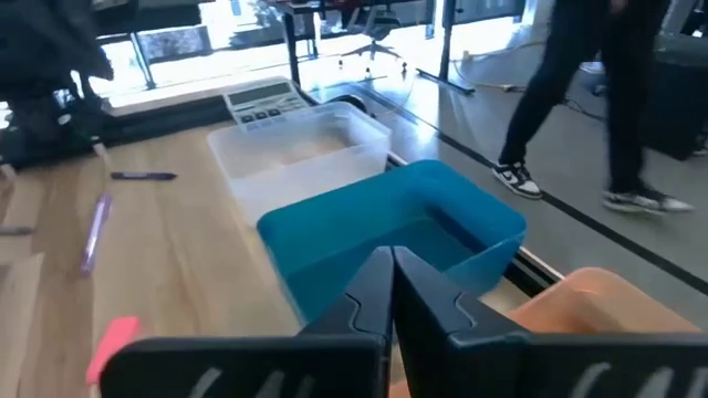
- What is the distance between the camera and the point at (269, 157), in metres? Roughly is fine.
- 0.47 m
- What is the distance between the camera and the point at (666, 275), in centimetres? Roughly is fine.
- 140 cm
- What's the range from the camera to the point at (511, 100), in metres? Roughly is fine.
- 2.87 m
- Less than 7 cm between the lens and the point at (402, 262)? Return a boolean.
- false
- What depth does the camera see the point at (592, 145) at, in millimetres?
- 2228 mm
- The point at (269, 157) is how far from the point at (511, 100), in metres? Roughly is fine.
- 2.84 m
